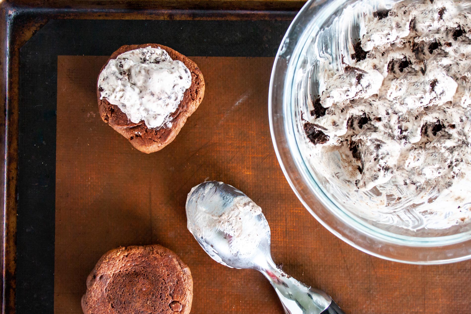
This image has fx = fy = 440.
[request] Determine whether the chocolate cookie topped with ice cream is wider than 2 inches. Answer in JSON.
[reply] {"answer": true}
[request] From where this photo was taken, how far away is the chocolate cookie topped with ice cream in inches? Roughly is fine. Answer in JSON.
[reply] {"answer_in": 12}
